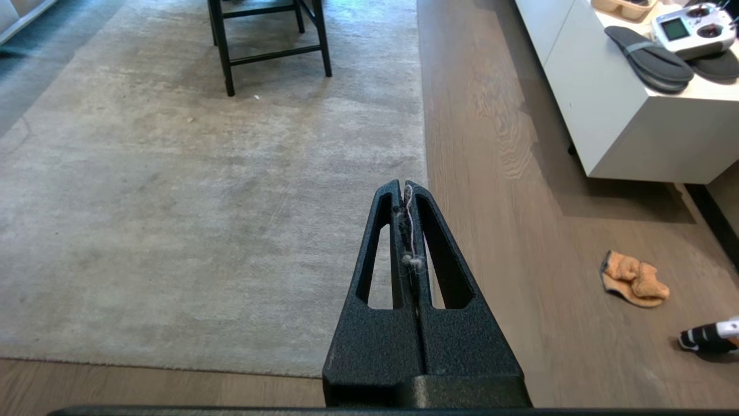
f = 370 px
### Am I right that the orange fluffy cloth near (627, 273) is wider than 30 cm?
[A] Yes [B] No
[B] No

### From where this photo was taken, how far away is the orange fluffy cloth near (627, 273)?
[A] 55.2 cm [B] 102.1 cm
[B] 102.1 cm

